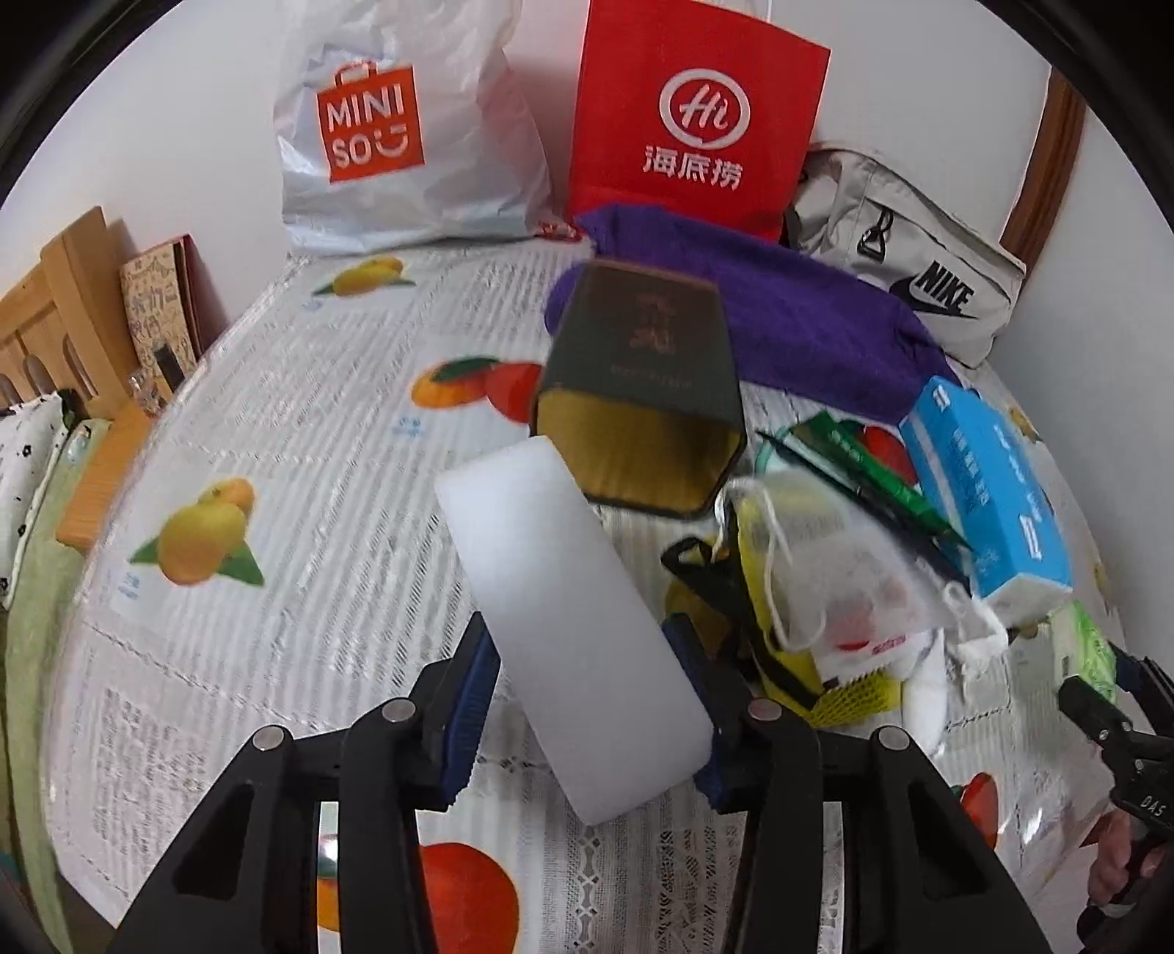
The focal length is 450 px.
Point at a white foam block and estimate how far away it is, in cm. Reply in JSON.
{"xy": [617, 717], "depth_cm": 7.8}
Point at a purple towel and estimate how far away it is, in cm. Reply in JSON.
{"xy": [784, 346], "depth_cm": 24.4}
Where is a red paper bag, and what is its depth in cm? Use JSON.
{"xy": [670, 147], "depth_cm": 30.9}
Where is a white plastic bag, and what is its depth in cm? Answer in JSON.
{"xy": [385, 164], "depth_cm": 24.4}
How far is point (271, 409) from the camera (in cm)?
21.2
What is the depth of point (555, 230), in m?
0.37
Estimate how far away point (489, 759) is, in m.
0.13
